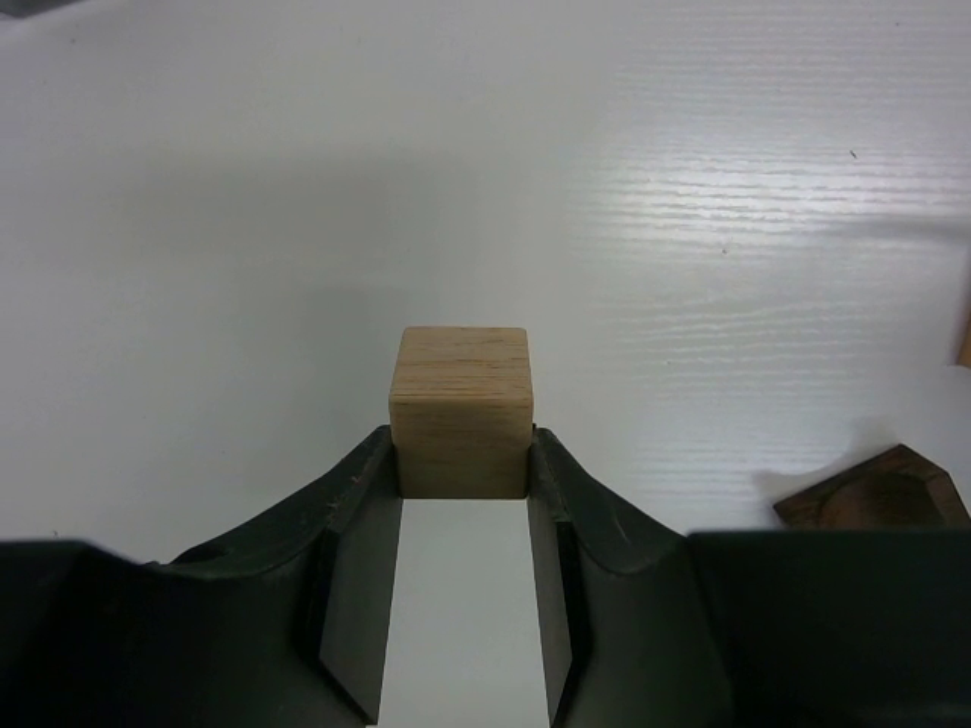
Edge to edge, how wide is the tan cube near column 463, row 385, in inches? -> 1.2 in or so.
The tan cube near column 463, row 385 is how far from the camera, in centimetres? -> Roughly 12.8 cm.
